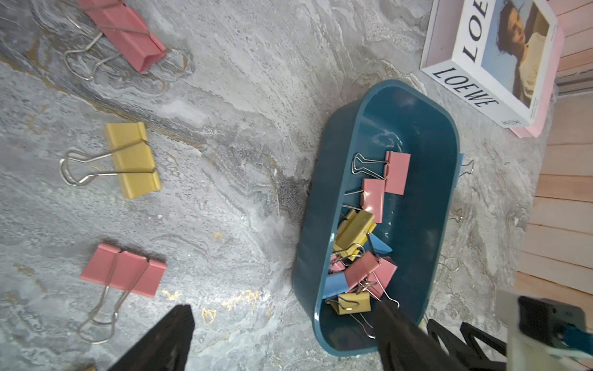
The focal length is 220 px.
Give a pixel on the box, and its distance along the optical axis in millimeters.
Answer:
(309, 222), 228 millimeters

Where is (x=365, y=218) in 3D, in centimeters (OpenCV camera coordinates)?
(7.6, 3.5, 25.1)

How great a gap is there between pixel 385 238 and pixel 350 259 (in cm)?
6.3

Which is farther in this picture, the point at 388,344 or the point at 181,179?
the point at 181,179

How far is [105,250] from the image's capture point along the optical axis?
15.7cm

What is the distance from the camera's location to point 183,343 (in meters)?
0.082

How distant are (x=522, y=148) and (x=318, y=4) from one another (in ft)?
1.774

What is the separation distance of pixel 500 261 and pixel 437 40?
48.1 cm

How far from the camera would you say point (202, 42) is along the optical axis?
17.9 centimetres

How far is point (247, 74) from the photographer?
20.0 cm

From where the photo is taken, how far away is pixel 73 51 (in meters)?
0.141

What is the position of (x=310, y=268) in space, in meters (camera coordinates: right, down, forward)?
(0.013, 0.072, 0.205)

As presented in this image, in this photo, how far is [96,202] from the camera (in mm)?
156

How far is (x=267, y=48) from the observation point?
207 millimetres

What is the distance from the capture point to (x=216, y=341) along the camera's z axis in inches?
8.38

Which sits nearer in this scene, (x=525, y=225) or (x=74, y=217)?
(x=74, y=217)

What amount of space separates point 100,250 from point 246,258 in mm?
117

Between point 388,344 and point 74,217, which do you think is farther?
point 74,217
